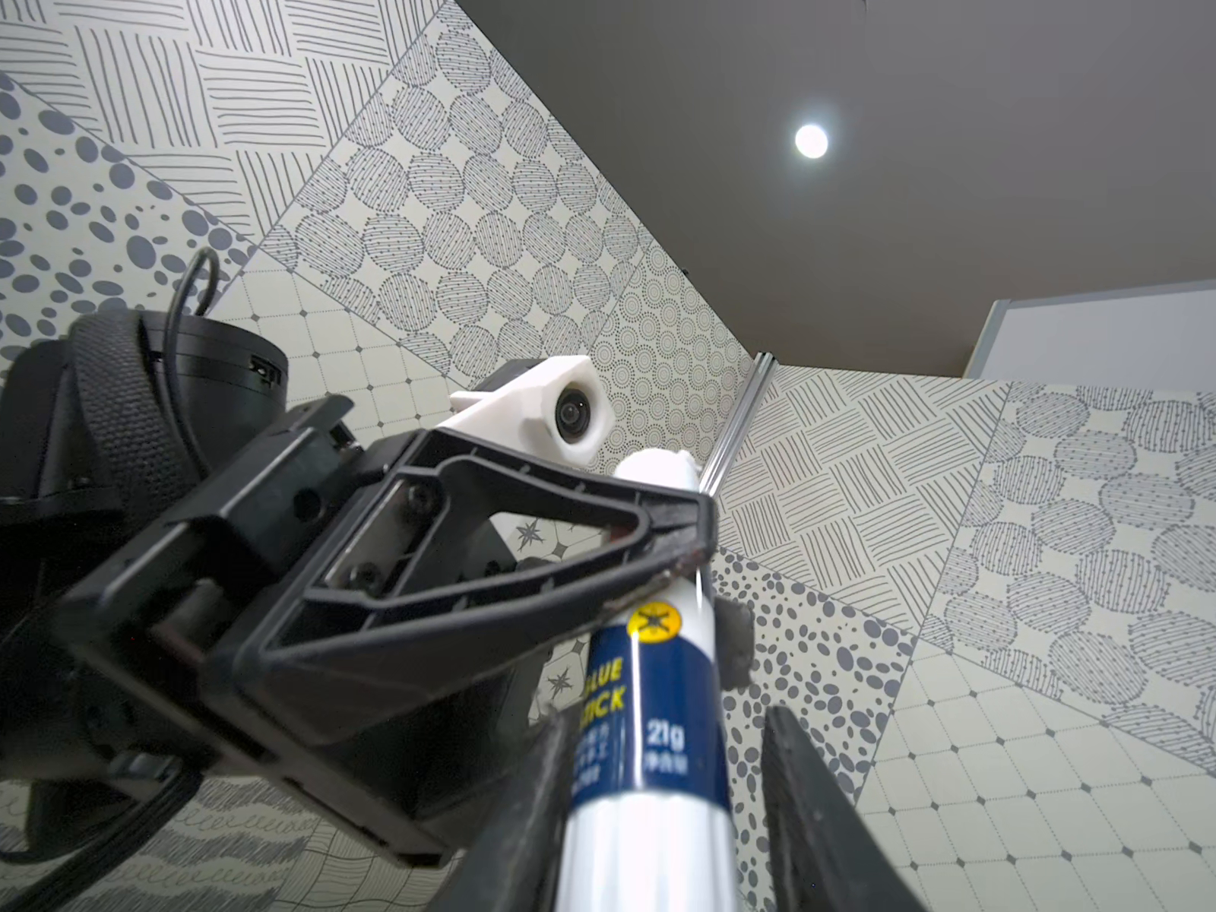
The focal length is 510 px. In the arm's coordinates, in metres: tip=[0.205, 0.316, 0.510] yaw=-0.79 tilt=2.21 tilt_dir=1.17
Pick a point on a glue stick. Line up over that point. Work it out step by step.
Glue stick: at (655, 710)
Where the gripper would land: (666, 737)
Error right in the image ≈ -0.006 m
Error up in the image ≈ -0.021 m (measured parallel to the ground, though from here the point appears above the landing spot)
Image right, in the arm's axes = (cos(yaw), sin(yaw)) = (cos(-0.79), sin(-0.79)) = (0.704, -0.710)
Image up, in the arm's axes = (-sin(yaw), cos(yaw)) = (0.710, 0.704)
Move = error right × image right + error up × image up = -0.006 × (0.704, -0.710) + (-0.021) × (0.710, 0.704) = (-0.019, -0.011) m
Target = tip + move = (0.205, 0.316) + (-0.019, -0.011) = (0.186, 0.305) m
Length of the move = √((-0.019)² + (-0.011)²) = 0.022 m
Lined up before the move (within 0.02 m)? 0.022 ≥ 0.02, so no
